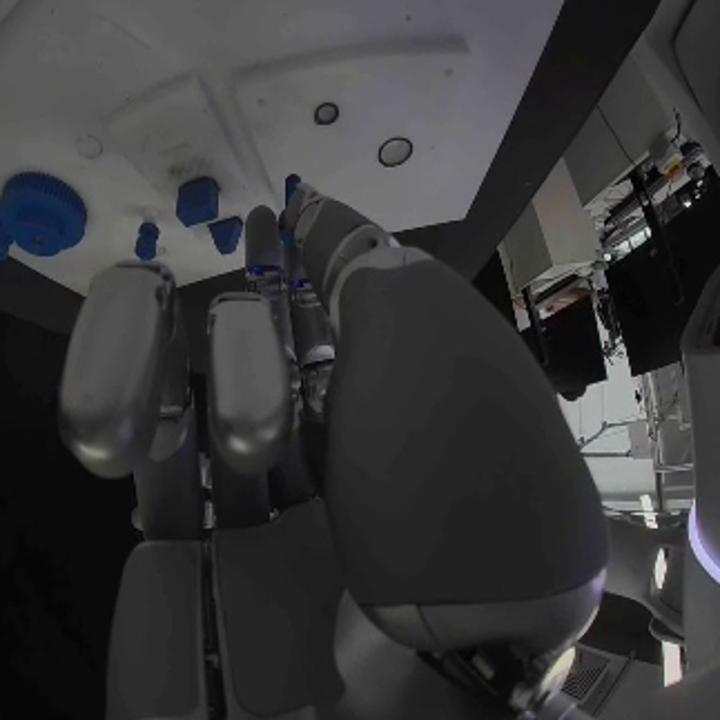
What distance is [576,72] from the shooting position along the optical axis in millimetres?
123

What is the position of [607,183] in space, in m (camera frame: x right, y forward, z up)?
(0.817, 0.713, 0.439)

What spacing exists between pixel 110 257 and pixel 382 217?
227 millimetres

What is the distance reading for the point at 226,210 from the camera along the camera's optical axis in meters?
0.17

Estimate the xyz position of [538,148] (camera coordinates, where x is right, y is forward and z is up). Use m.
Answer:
(0.144, 0.190, 0.132)

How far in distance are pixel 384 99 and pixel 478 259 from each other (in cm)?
30.4

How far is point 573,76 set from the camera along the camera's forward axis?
0.413 ft

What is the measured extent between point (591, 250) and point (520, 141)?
1683 mm

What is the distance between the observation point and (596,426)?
3.17m

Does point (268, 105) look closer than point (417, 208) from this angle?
Yes

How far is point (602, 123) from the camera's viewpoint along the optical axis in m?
0.64

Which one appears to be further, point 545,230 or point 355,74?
point 545,230

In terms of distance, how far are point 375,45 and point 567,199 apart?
1.74 m

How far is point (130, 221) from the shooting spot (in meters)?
0.16

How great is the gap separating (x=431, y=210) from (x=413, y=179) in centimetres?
5.4

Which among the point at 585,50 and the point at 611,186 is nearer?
the point at 585,50

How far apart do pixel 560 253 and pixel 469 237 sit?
4.341 ft

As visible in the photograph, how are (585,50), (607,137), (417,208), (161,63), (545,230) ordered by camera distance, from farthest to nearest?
(545,230), (607,137), (417,208), (585,50), (161,63)

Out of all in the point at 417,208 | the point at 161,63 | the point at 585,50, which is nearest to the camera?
the point at 161,63

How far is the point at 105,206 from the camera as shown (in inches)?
5.49

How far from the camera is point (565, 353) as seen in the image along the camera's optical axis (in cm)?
140.3

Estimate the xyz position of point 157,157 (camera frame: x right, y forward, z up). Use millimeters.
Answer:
(-107, 120, 81)

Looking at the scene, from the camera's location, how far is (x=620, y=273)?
2.899 feet
